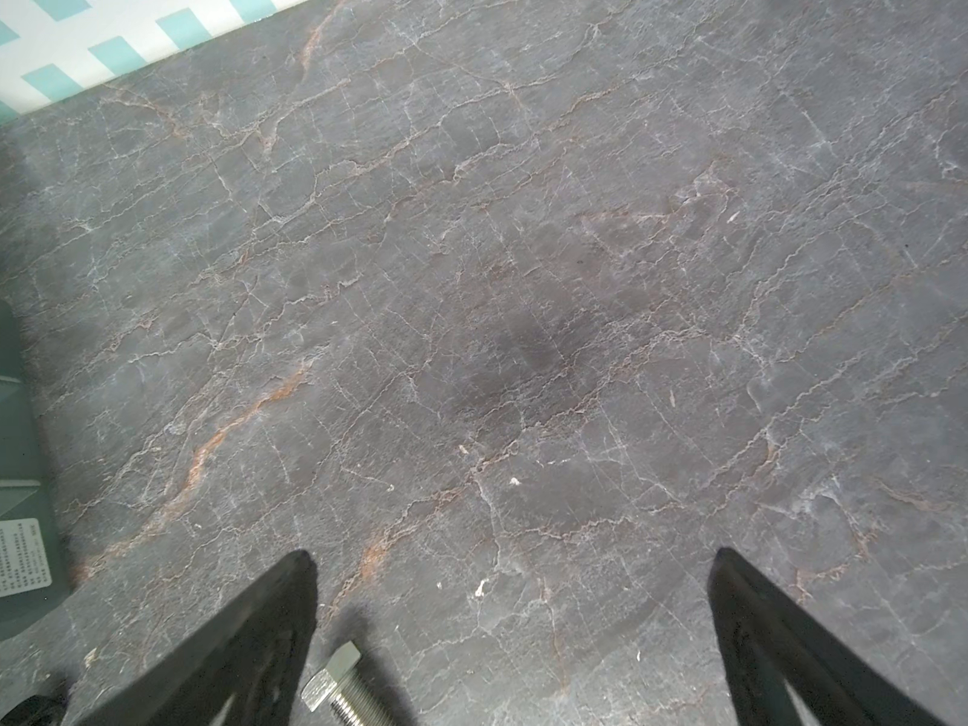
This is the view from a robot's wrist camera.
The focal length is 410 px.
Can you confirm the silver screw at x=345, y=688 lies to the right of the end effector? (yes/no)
no
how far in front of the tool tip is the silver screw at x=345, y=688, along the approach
1.3 inches
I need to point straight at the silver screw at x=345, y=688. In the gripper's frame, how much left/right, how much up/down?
2.7 inches to the left / 4.4 inches down
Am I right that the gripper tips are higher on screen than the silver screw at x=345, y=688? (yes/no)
yes
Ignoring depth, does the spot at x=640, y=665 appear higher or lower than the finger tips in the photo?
lower
